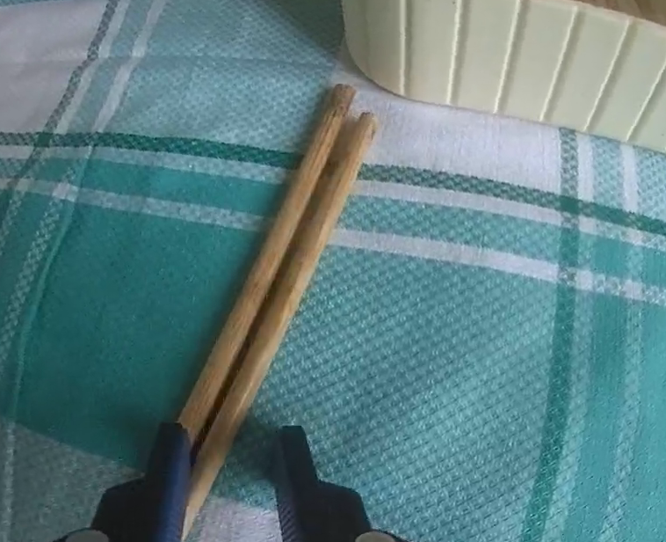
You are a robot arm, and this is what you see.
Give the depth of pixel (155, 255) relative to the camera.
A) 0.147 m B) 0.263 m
A) 0.147 m
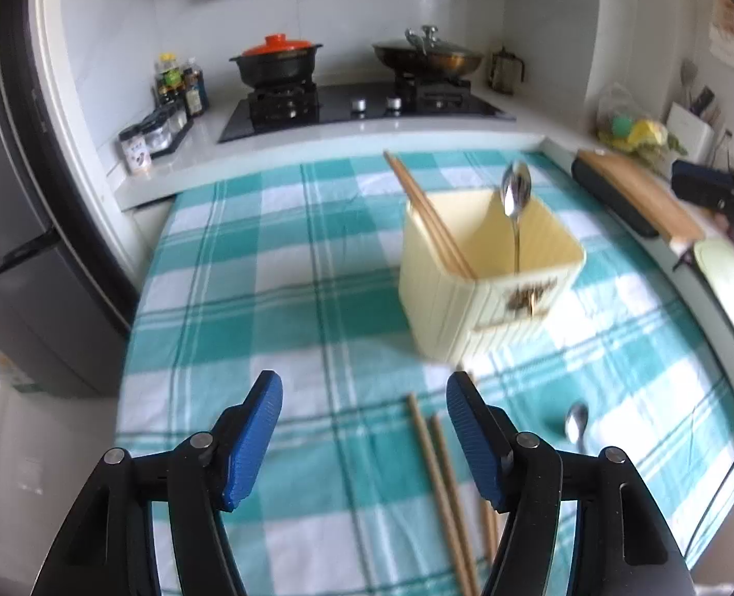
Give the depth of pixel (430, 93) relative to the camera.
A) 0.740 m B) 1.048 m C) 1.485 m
A) 0.740 m
